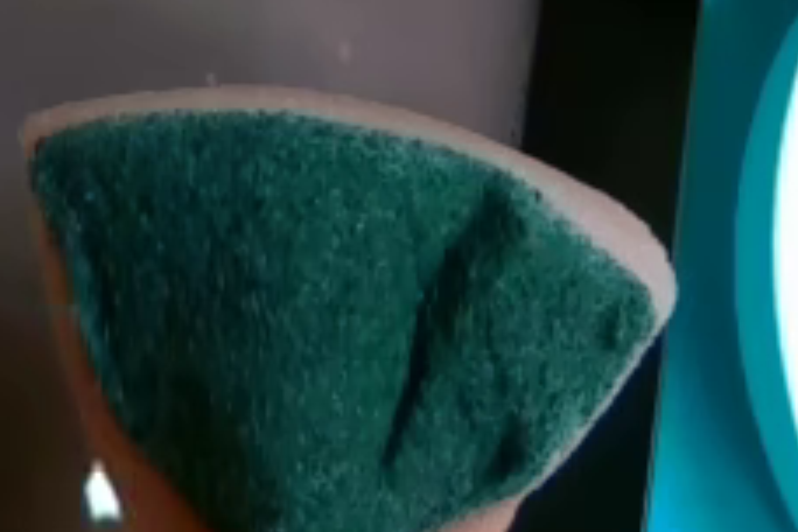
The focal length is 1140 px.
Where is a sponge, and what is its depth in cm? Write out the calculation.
Pixel: (369, 306)
Endpoints: (216, 92), (503, 498)
Apparent span = sqrt((503 - 216)^2 + (498 - 92)^2) = 497 px
Real span ≈ 3.8 cm
Depth = focal length * real span / apparent span = 1140 * 3.8 / 497 = 8.7 cm
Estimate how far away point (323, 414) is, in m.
0.08
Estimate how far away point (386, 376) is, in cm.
8.5
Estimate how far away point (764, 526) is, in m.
0.22
